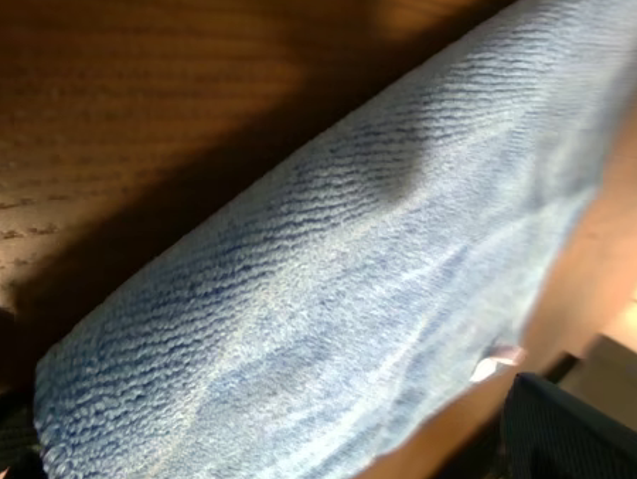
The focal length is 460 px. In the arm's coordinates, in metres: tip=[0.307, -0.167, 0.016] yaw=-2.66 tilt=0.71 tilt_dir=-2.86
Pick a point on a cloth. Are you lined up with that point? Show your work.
Cloth: at (262, 363)
Going straight down, the gripper lands at: (232, 338)
Gap right in the image ≈ 0.010 m
Gap up in the image ≈ -0.018 m
Image right, in the arm's axes = (cos(yaw), sin(yaw)) = (cos(-2.66), sin(-2.66)) = (-0.886, -0.463)
Image up, in the arm's axes = (-sin(yaw), cos(yaw)) = (0.463, -0.886)
Move = gap right × image right + gap up × image up = 0.010 × (-0.886, -0.463) + (-0.018) × (0.463, -0.886) = (-0.017, 0.011) m
New position = tip + move = (0.307, -0.167) + (-0.017, 0.011) = (0.290, -0.156) m
Length of the move = √((-0.017)² + 0.011²) = 0.02025 m
Lined up (within 0.02 m)? 0.02025 ≥ 0.02, so no
